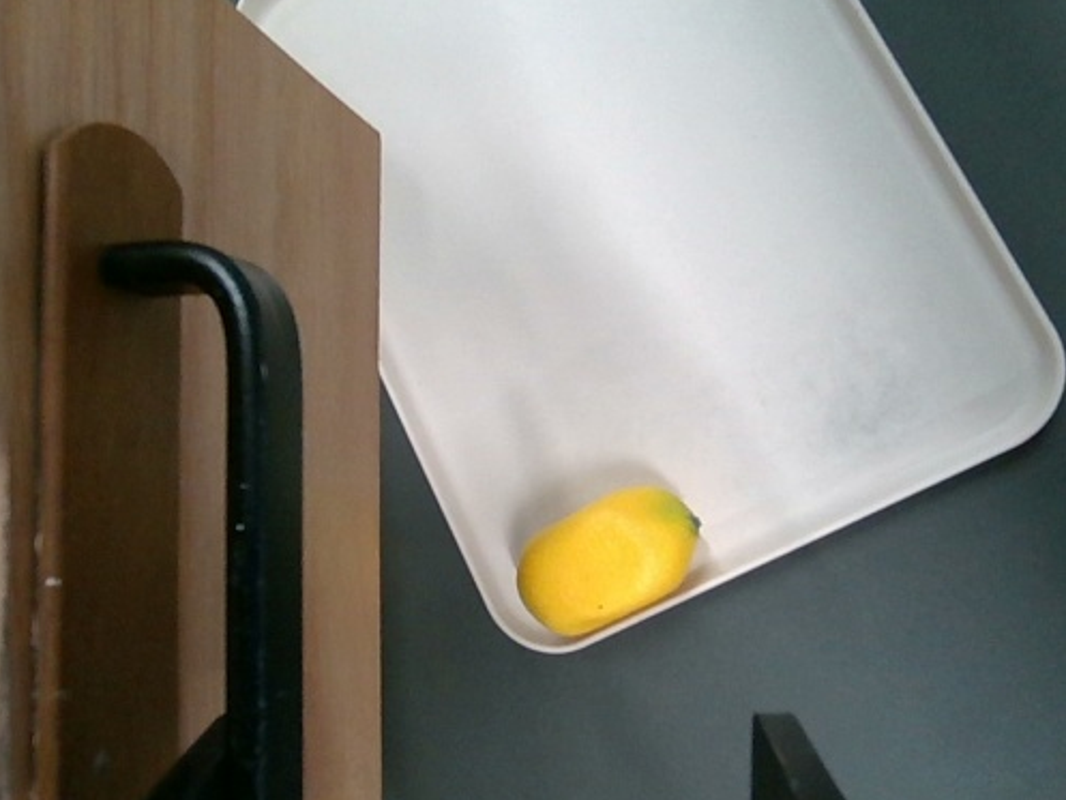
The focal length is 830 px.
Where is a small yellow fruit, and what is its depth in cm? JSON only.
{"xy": [616, 556], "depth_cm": 33.9}
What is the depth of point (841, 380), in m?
0.36
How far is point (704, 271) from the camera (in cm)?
37.4
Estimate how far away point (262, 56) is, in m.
0.20
